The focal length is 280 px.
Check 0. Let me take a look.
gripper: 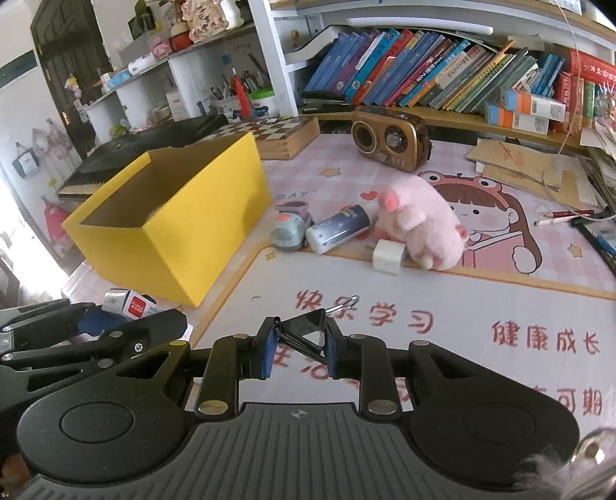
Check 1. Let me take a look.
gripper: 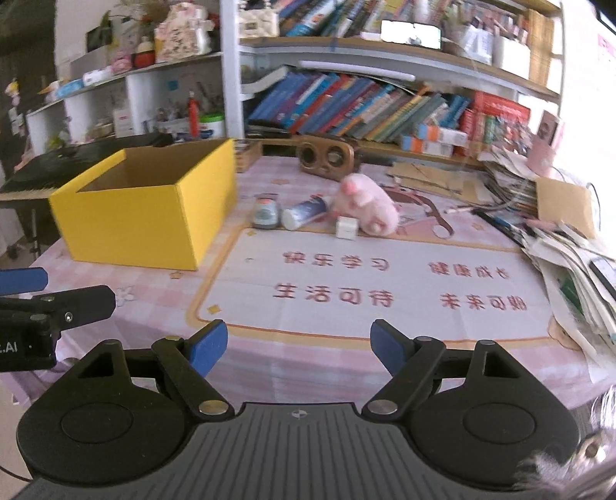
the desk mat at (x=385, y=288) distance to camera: 330 mm
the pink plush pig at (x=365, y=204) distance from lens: 397 mm
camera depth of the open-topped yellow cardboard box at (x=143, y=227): 316 mm
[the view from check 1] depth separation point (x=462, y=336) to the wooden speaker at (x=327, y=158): 311 mm
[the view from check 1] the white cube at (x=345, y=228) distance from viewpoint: 404 mm
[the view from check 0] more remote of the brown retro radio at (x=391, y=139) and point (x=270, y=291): the brown retro radio at (x=391, y=139)
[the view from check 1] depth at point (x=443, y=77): 673 mm
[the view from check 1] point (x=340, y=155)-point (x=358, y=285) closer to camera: point (x=358, y=285)
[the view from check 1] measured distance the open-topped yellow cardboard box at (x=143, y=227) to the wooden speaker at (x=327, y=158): 401 mm
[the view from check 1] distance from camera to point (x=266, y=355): 259 mm
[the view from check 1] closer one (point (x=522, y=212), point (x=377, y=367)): point (x=377, y=367)
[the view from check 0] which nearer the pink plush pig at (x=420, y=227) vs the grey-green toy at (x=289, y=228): the pink plush pig
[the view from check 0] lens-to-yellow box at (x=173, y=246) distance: 269 mm
